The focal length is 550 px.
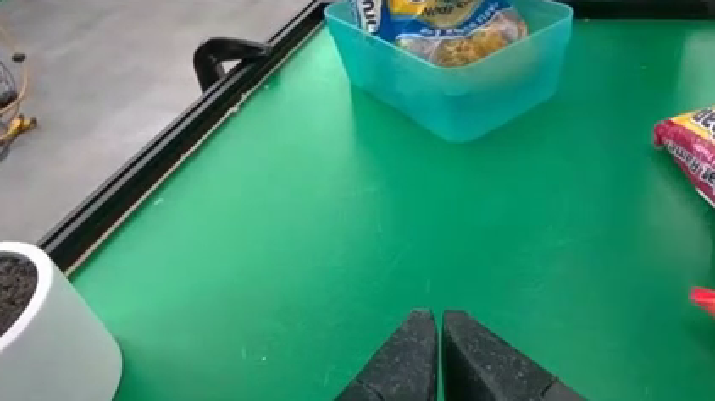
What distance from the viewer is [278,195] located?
0.41m

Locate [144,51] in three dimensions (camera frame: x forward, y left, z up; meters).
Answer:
(3.006, 1.115, 0.781)

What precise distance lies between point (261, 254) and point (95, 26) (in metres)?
3.61

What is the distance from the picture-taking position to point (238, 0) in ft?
11.05

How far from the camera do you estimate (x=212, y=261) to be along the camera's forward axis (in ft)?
1.21

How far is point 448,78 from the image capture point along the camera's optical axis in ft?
1.23

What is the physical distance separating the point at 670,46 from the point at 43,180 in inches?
89.51

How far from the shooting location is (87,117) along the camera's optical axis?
2.54 m

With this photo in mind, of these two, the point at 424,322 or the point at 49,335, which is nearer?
the point at 424,322

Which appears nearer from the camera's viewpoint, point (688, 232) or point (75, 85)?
point (688, 232)

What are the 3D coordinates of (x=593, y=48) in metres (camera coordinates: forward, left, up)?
(0.491, -0.213, 0.137)

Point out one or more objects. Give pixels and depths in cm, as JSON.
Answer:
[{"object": "teal bin", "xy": [451, 82], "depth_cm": 37.6}]

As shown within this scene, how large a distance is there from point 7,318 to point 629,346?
297mm

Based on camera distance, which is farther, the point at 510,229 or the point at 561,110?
the point at 561,110

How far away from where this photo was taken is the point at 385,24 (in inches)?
17.24

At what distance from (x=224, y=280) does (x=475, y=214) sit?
0.17m

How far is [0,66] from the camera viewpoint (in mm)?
3178

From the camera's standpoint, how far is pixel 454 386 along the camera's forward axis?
0.277 ft
